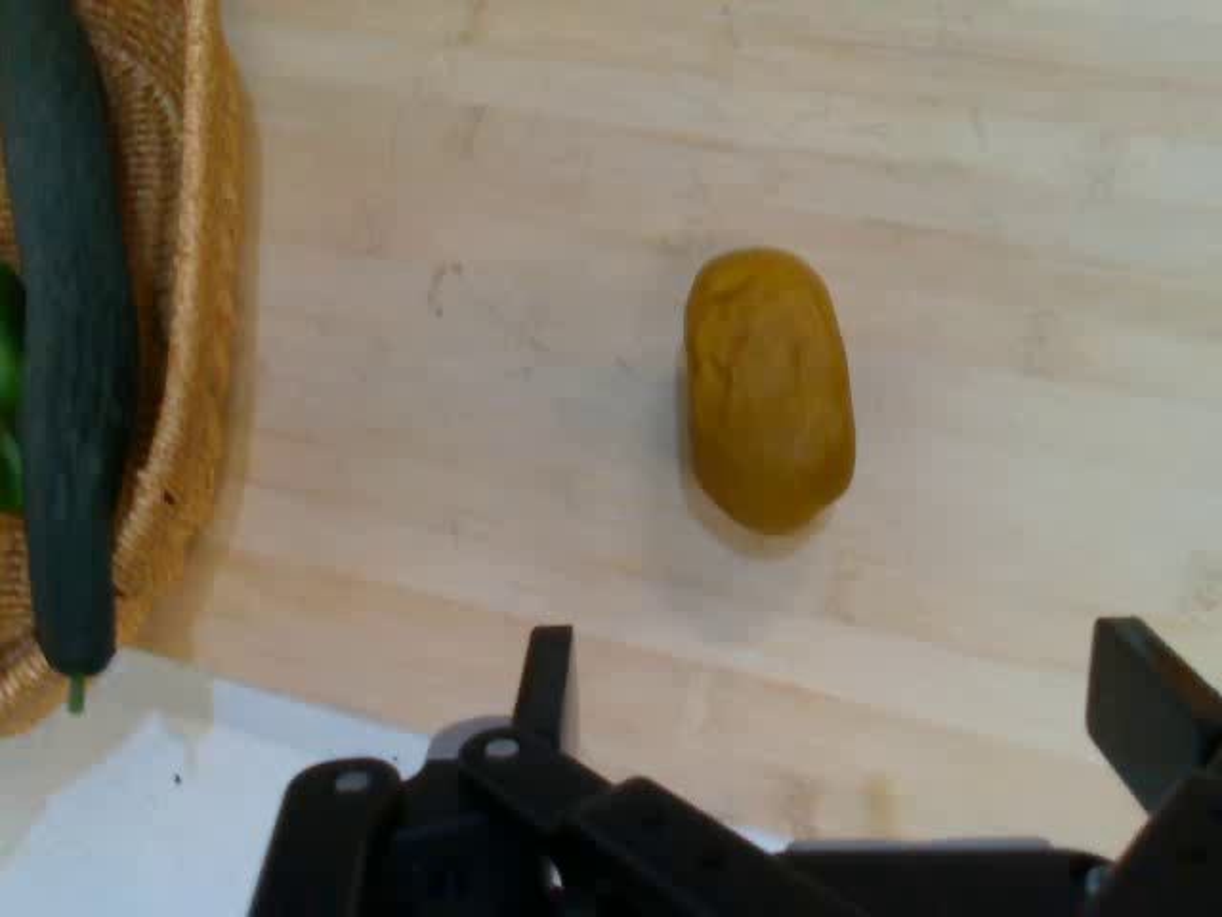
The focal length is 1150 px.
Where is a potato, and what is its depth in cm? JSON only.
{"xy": [768, 390], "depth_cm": 35.1}
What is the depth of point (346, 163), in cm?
48.0
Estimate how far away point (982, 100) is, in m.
0.43
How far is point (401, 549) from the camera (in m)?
0.43
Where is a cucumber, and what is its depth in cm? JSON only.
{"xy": [75, 344], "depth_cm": 38.8}
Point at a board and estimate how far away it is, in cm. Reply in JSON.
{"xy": [478, 249], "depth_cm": 45.8}
